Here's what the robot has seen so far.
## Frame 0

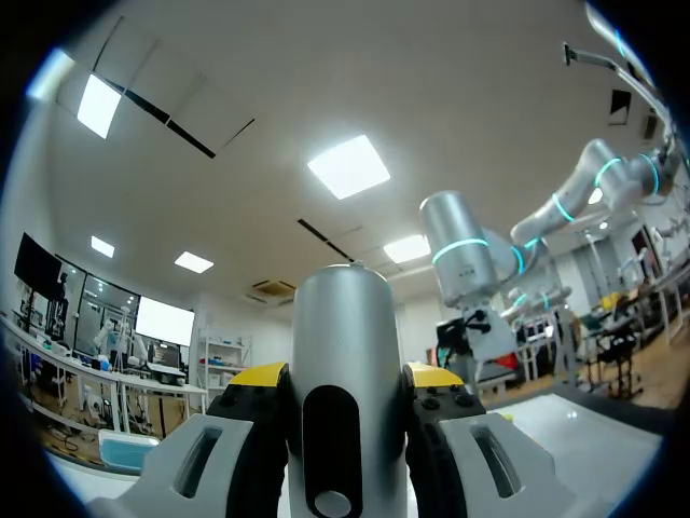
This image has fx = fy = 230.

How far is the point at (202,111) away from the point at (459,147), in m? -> 2.3
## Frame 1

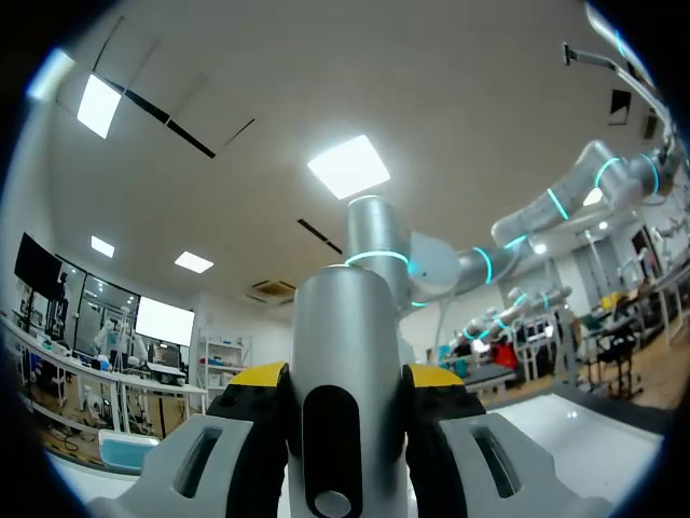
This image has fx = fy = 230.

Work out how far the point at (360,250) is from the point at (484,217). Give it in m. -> 3.2
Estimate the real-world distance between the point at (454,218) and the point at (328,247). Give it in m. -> 1.8
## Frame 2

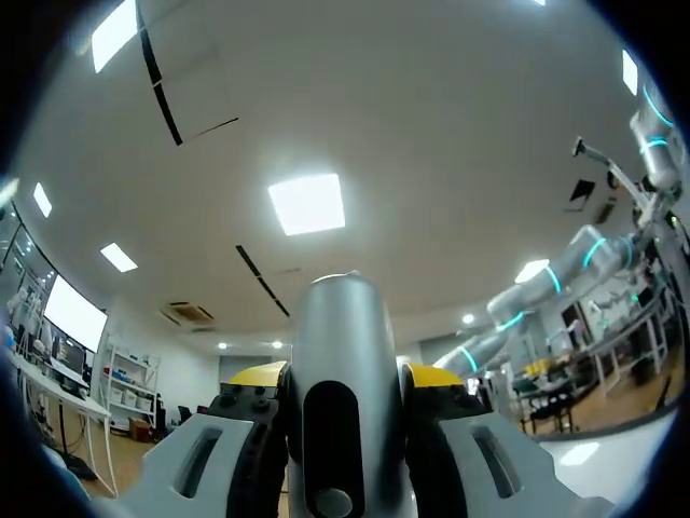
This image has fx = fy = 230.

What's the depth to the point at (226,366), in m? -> 4.9
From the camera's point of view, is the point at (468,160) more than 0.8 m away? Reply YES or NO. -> YES
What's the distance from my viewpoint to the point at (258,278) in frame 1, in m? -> 3.9
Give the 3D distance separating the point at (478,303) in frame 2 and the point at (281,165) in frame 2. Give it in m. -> 4.3
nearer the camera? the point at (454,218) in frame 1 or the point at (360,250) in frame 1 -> point at (360,250) in frame 1
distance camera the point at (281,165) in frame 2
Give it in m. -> 1.6
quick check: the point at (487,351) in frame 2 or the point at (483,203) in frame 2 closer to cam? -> point at (487,351) in frame 2
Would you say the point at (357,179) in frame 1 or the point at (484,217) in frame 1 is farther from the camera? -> point at (484,217) in frame 1
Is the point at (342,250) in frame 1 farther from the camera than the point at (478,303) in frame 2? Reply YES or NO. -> NO
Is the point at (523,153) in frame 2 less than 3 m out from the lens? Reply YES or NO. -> YES
